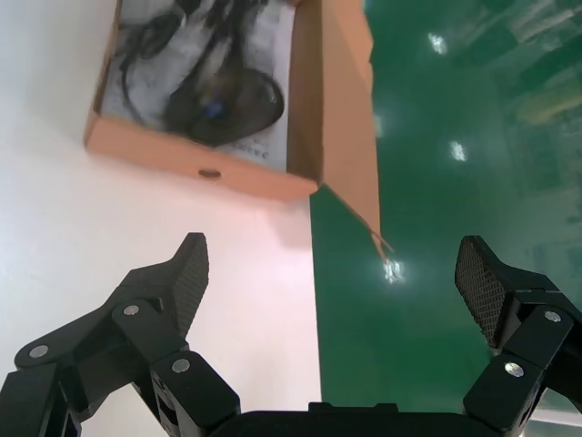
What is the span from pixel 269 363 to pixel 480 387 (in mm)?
266

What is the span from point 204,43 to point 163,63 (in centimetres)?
4.8

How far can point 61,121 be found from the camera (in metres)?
0.290

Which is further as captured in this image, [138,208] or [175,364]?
[138,208]

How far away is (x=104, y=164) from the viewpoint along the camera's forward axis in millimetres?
297

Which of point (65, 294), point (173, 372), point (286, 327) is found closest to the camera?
point (173, 372)

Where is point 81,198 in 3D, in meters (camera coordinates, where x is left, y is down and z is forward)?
(0.146, -0.014, 0.283)

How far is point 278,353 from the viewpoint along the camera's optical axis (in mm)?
326

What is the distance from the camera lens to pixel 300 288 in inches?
13.87

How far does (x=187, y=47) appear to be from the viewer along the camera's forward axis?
347mm

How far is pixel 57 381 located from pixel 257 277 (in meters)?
0.253

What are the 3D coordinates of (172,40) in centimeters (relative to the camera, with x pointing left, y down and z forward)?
(10.0, -15.1, 34.2)

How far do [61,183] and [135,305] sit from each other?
0.219 metres

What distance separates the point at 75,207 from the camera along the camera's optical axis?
0.919ft

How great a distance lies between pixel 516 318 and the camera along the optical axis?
0.109 meters

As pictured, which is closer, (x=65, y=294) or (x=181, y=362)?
(x=181, y=362)

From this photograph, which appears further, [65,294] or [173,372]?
[65,294]

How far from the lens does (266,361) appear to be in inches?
12.59

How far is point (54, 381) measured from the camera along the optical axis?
0.265 feet

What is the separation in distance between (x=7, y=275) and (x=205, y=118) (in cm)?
18.0

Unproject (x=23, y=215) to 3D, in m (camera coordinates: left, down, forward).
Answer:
(0.173, -0.002, 0.264)

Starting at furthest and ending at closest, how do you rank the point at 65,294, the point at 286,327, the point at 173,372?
1. the point at 286,327
2. the point at 65,294
3. the point at 173,372

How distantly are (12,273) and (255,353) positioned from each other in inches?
6.86
